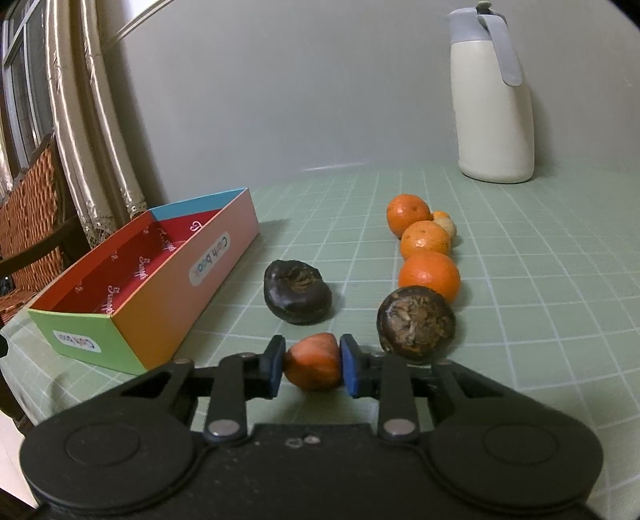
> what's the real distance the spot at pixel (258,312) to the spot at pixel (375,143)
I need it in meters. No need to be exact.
Best guess: 0.44 m.
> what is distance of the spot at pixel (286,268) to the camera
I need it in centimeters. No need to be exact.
It's roughly 21 cm from the lens.
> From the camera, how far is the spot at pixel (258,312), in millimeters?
I'd estimate 233 mm.
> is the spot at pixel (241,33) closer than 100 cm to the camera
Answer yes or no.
Yes.
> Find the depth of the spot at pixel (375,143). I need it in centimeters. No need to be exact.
It's roughly 53 cm from the lens.
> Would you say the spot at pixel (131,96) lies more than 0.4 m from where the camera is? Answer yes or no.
Yes.
